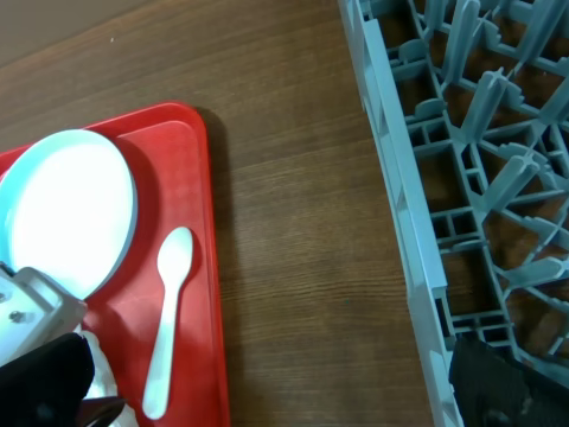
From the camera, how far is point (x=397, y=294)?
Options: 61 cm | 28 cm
28 cm
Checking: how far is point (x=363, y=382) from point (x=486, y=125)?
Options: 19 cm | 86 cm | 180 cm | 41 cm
19 cm
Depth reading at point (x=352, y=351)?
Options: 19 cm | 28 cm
28 cm
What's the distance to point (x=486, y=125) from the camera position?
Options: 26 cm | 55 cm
26 cm
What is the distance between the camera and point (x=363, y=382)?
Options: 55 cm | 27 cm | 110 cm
27 cm
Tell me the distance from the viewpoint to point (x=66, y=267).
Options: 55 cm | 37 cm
37 cm
